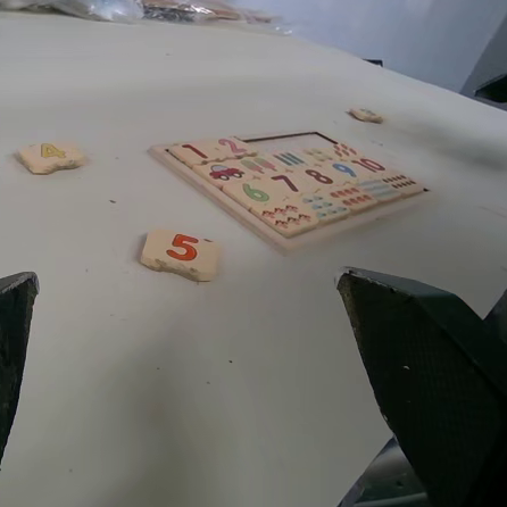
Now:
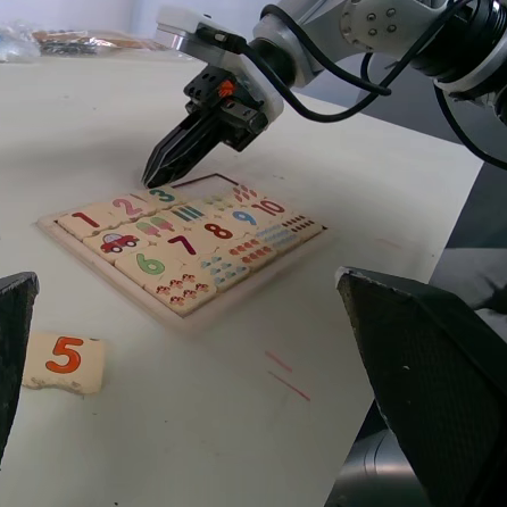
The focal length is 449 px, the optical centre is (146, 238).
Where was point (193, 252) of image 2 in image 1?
[296, 190]
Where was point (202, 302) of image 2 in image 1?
[305, 229]
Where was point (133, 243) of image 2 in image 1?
[239, 175]
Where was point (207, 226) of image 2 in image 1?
[308, 172]
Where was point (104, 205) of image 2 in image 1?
[210, 141]
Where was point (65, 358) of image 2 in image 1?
[183, 250]
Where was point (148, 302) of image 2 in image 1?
[254, 222]
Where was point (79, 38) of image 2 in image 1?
[178, 4]
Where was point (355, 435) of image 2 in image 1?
hidden
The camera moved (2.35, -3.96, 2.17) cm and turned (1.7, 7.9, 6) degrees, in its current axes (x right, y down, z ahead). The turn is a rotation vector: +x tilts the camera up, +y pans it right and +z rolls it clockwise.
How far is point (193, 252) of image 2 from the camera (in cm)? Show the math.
Match in image 1: (296, 190)
Lens distortion: small
Without the rotation = (296, 190) rotated by (-1.7, -7.9, -6) degrees = (225, 193)
Shift in y = 193 − 252 = -59 px
Pixels from centre = 193 − 238 = -45 px
Depth = (focal length × move down − pixels from centre × move ahead) ÷ shift = (449 × (-3.96) − (-45) × 2.17) ÷ (-59) = (-1778.04 − (-97.65)) ÷ (-59) = -1680.39 ÷ (-59) = 28.5 cm
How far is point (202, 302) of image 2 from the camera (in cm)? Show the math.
Match in image 1: (305, 229)
Lens distortion: small
Without the rotation = (305, 229) rotated by (-1.7, -7.9, -6) degrees = (237, 230)
Shift in y = 230 − 302 = -72 px
Pixels from centre = 230 − 238 = -8 px
Depth = (focal length × move down − pixels from centre × move ahead) ÷ shift = (449 × (-3.96) − (-8) × 2.17) ÷ (-72) = (-1778.04 − (-17.36)) ÷ (-72) = -1760.68 ÷ (-72) = 24.5 cm
